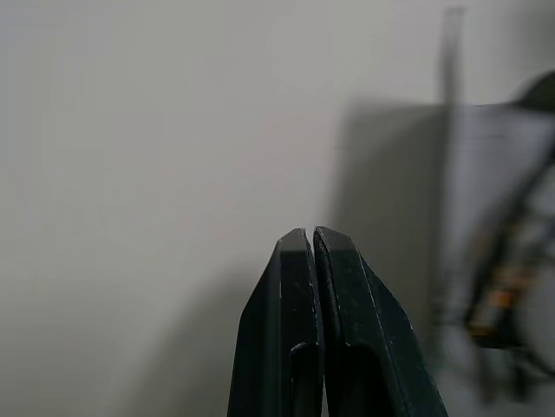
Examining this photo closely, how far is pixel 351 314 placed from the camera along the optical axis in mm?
62

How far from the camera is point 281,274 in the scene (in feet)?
0.232

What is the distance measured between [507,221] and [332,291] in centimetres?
8.9

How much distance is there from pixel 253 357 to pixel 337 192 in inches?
3.74

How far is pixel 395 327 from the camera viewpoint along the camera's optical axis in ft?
0.204

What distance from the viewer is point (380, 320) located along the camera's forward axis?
0.062 metres

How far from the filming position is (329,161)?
153 mm

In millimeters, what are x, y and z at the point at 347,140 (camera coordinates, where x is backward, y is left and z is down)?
(-158, -32, -31)

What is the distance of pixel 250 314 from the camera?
65 millimetres

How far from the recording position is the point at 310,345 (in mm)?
58

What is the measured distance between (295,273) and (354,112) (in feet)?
0.386

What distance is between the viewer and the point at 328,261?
74mm

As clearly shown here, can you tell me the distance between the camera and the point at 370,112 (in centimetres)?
16.6

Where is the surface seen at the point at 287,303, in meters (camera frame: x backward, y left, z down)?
(-0.064, -0.002, 0.018)

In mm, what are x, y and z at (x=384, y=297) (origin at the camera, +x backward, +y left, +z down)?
(-67, -21, 18)
